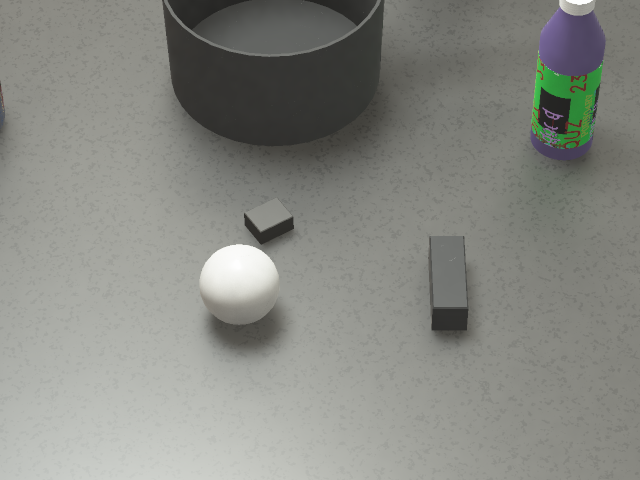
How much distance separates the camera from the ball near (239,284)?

177 cm

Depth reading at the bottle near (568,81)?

186 cm

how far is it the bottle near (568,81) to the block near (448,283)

21 cm

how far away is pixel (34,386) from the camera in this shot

177 cm

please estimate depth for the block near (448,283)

180 cm

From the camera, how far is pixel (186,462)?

172 cm

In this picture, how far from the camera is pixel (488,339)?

180 cm

